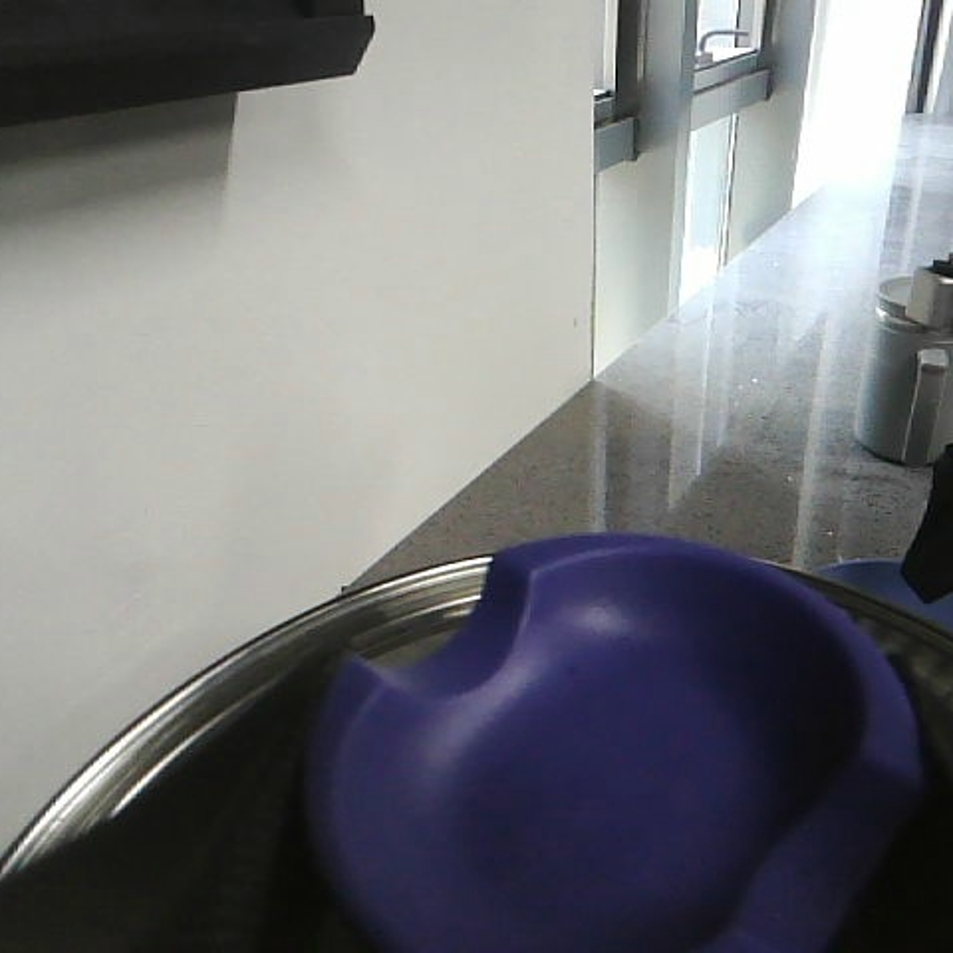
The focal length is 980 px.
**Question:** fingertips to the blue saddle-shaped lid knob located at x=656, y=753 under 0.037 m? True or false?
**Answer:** True

